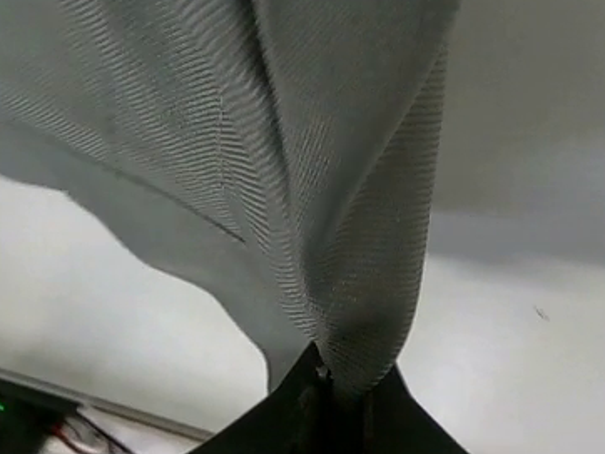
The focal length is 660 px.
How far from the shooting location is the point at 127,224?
24.5cm

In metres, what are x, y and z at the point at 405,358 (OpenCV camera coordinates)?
(0.038, 0.048, 0.236)

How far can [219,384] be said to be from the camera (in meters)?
0.347

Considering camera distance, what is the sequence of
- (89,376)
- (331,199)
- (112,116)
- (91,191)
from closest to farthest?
(331,199), (112,116), (91,191), (89,376)

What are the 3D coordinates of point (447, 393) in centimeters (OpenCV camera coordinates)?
(5.5, 6.4, 24.4)

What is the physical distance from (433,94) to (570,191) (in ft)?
0.130

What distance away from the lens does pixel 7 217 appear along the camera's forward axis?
293mm

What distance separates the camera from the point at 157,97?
0.166m

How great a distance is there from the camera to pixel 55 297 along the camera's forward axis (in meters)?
0.350

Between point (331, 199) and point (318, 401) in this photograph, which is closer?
point (318, 401)

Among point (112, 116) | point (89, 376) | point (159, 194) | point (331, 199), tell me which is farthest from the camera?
point (89, 376)

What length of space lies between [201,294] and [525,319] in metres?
0.133

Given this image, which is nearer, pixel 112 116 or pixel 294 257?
pixel 294 257

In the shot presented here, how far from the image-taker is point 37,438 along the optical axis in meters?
0.566

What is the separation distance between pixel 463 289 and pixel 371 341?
0.072 metres

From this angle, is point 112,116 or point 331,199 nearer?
point 331,199

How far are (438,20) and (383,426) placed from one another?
0.073 m

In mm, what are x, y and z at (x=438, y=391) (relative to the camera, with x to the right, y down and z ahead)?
(52, 63, 246)

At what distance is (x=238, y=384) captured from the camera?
335 mm

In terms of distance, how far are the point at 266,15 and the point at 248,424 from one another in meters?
0.070

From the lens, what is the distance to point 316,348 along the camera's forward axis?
0.437 ft

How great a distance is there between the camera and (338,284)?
0.401 ft
